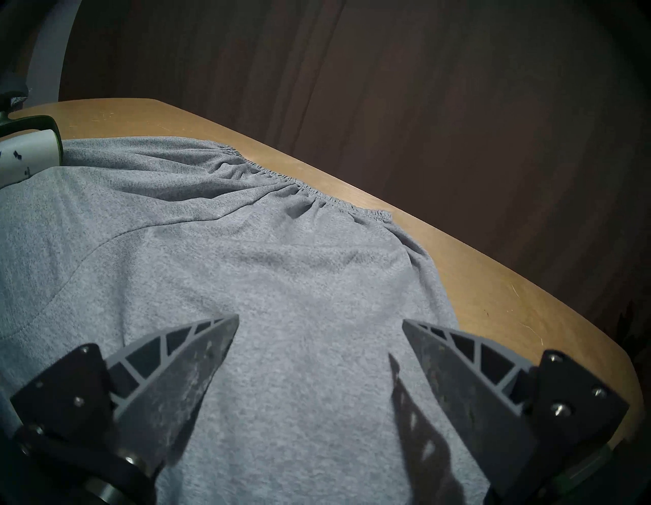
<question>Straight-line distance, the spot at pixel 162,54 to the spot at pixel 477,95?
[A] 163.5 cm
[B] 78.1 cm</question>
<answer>A</answer>
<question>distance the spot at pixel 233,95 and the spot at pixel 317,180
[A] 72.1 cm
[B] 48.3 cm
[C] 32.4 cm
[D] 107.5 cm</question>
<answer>D</answer>
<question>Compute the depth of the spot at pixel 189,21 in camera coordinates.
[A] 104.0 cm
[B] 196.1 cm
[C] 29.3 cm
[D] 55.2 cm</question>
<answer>A</answer>
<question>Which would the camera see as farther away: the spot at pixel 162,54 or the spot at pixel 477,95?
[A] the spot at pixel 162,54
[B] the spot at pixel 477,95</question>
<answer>A</answer>
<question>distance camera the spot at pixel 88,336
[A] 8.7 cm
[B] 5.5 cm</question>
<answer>A</answer>
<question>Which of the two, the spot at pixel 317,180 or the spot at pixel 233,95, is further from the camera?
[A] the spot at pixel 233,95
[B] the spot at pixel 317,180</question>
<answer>A</answer>
